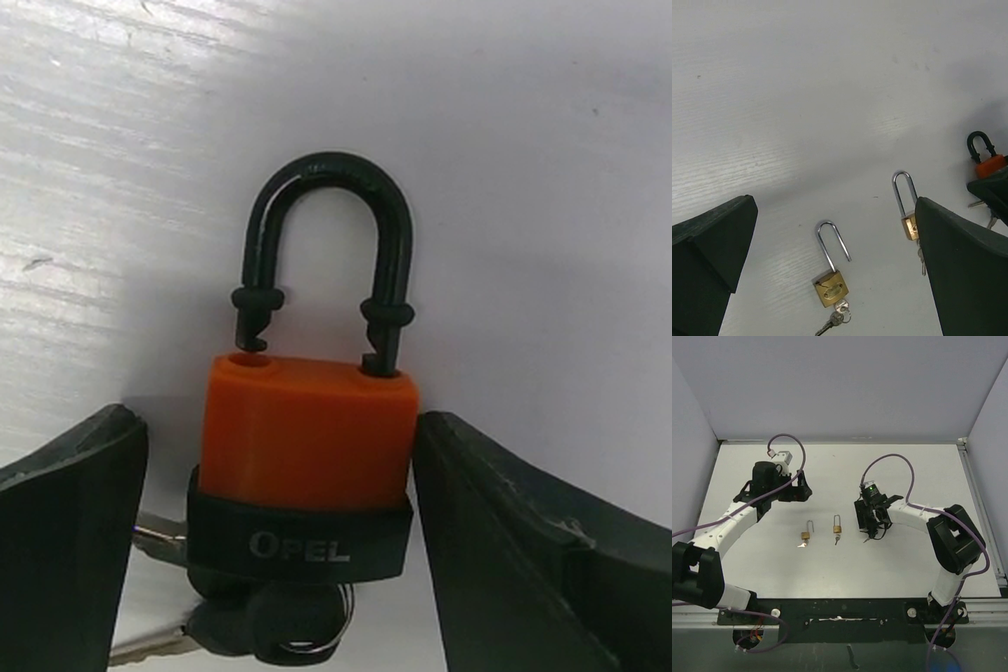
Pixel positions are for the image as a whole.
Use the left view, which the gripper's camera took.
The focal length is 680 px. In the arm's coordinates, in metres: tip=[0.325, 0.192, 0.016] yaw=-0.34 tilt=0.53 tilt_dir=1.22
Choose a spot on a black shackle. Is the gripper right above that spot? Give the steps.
Black shackle: at (392, 255)
Where the gripper would land: (278, 421)
Error right in the image ≈ 0.023 m
Error up in the image ≈ 0.038 m
Image right, in the arm's axes = (cos(yaw), sin(yaw)) = (cos(-0.34), sin(-0.34)) = (0.943, -0.333)
Image up, in the arm's axes = (-sin(yaw), cos(yaw)) = (0.333, 0.943)
Move = error right × image right + error up × image up = 0.023 × (0.943, -0.333) + 0.038 × (0.333, 0.943) = (0.034, 0.028) m
Target = tip + move = (0.325, 0.192) + (0.034, 0.028) = (0.359, 0.220) m
Length of the move = √(0.034² + 0.028²) = 0.044 m
Lined up (within 0.02 m)? 0.044 ≥ 0.02, so no
